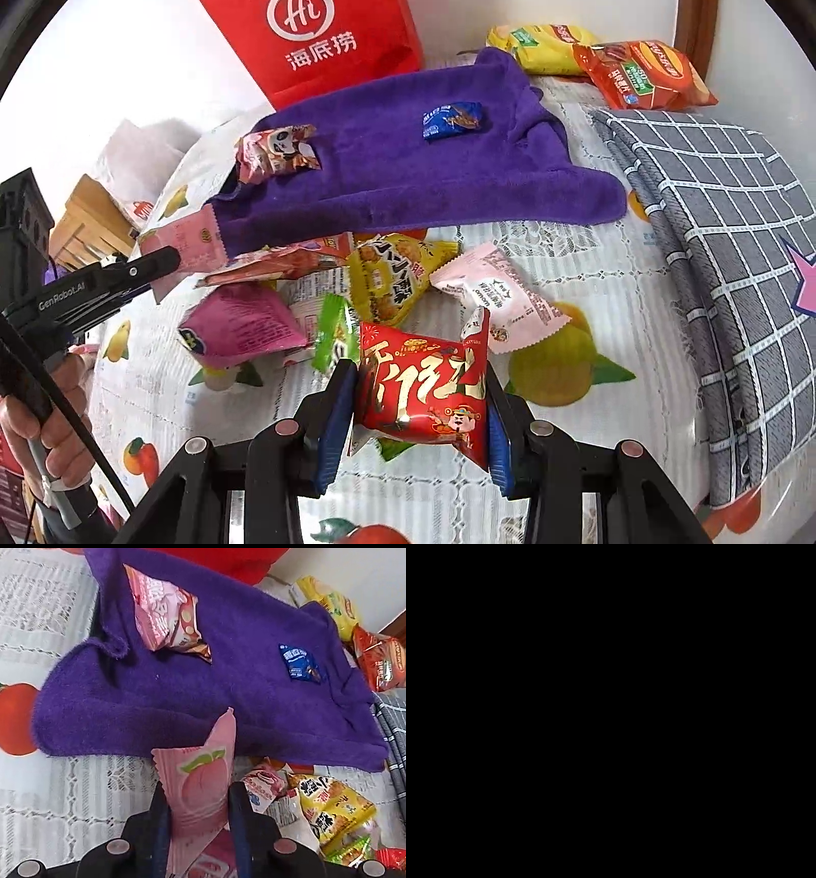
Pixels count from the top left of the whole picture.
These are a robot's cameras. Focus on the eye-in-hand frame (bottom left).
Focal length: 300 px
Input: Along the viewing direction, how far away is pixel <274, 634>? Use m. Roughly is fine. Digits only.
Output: 0.36
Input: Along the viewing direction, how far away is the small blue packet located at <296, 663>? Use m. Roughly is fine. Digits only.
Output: 0.33
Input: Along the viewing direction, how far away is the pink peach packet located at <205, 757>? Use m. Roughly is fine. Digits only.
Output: 0.11
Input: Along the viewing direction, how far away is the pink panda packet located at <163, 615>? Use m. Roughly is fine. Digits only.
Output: 0.21
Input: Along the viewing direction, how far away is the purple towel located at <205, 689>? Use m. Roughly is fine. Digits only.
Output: 0.25
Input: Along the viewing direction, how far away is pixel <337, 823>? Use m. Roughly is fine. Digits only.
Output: 0.20
